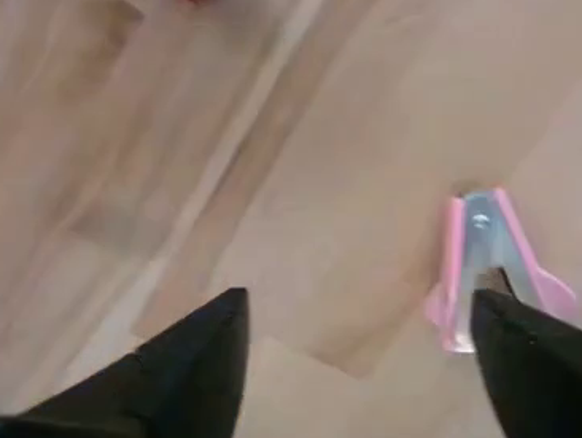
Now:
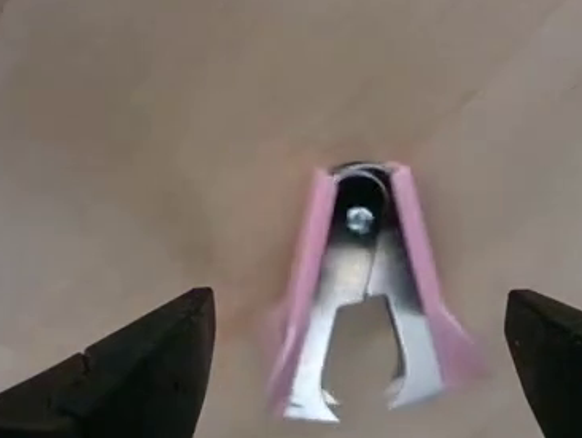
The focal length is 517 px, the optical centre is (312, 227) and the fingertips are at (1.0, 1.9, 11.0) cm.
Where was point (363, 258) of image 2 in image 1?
[486, 245]
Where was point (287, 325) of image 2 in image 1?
[447, 291]
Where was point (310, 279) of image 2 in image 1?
[460, 257]
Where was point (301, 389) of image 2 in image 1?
[460, 332]
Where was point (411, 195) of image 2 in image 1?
[507, 204]
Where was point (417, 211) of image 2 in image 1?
[513, 213]
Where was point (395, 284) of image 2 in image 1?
[508, 258]
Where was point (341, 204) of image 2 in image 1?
[469, 214]
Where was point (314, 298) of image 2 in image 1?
[463, 270]
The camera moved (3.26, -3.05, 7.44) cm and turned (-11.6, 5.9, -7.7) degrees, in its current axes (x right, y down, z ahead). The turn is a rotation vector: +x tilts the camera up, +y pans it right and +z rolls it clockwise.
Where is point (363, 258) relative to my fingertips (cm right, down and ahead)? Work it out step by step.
Same point in image 1: (486, 245)
Lens distortion: small
Without the rotation = (486, 245) rotated by (11.6, -5.9, 7.7) degrees = (433, 160)
Disparity in y = 160 − 258 = -98 px
Pixels from centre = 160 − 227 = -67 px
Depth = (focal length × move down − pixels from centre × move ahead) ÷ disparity = (517 × (-3.05) − (-67) × 7.44) ÷ (-98) = (-1576.85 − (-498.48)) ÷ (-98) = -1078.37 ÷ (-98) = 11.0 cm
Right of the camera = (x − centre x) × depth ÷ focal length = (363 − 312) × 11.0 ÷ 517 = 1.1 cm
Down from the camera = (y − centre y) × depth ÷ focal length = (258 − 227) × 11.0 ÷ 517 = 0.7 cm
Offset = (right, down, depth) − fingertips = (1.1, 0.7, 11.0) − (1.0, 1.9, 11.0) = (0.1, -1.2, 0.0) cm
Between the fingers? maybe
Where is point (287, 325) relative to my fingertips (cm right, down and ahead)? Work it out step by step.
Same point in image 1: (447, 291)
Lens distortion: small
Without the rotation = (447, 291) rotated by (11.6, -5.9, 7.7) degrees = (388, 199)
Disparity in y = 199 − 325 = -126 px
Pixels from centre = 199 − 227 = -28 px
Depth = (focal length × move down − pixels from centre × move ahead) ÷ disparity = (517 × (-3.05) − (-28) × 7.44) ÷ (-126) = (-1576.85 − (-208.32)) ÷ (-126) = -1368.53 ÷ (-126) = 10.9 cm
Right of the camera = (x − centre x) × depth ÷ focal length = (287 − 312) × 10.9 ÷ 517 = -0.5 cm
Down from the camera = (y − centre y) × depth ÷ focal length = (325 − 227) × 10.9 ÷ 517 = 2.1 cm
Offset = (right, down, depth) − fingertips = (-0.5, 2.1, 10.9) − (1.0, 1.9, 11.0) = (-1.5, 0.2, -0.1) cm
Between the fingers? yes
